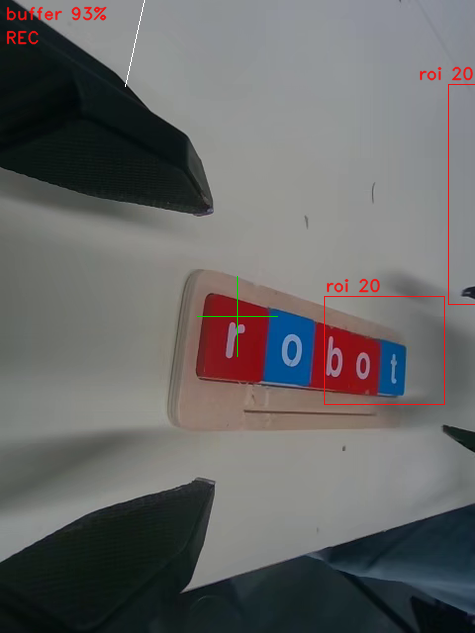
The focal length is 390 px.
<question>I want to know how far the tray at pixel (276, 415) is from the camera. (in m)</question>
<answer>0.192 m</answer>
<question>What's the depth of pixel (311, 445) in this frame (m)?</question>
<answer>0.217 m</answer>
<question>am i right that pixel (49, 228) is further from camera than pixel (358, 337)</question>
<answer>no</answer>
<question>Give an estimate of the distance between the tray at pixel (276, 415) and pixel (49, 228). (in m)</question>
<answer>0.129 m</answer>
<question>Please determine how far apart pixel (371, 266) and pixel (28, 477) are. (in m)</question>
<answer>0.224 m</answer>
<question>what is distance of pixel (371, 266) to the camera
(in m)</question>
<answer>0.260 m</answer>
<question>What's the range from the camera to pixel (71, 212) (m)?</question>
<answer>0.134 m</answer>
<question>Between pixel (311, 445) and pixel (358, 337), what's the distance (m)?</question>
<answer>0.067 m</answer>
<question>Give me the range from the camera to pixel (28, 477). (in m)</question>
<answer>0.123 m</answer>
